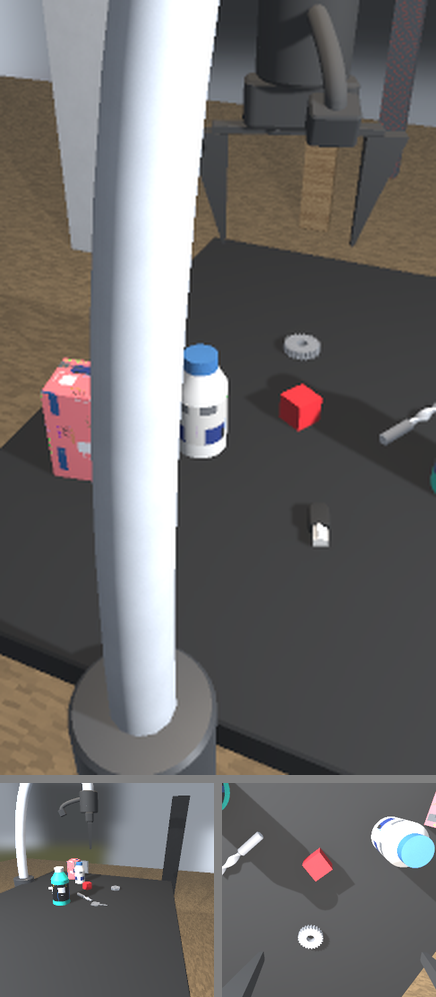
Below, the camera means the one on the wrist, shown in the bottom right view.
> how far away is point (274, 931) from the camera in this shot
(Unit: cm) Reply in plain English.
Seen from the camera, point (274, 931) lies at a depth of 34.2 cm.
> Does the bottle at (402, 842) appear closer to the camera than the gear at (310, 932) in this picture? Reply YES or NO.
YES.
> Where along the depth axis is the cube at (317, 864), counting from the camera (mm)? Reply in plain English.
The z-distance from the camera to the cube at (317, 864) is 272 mm.
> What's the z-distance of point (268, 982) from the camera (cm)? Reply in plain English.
Point (268, 982) lies at roughly 38.5 cm from the camera.
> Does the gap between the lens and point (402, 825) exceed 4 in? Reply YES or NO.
YES.
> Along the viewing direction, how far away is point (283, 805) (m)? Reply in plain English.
The range from the camera to point (283, 805) is 0.270 m.
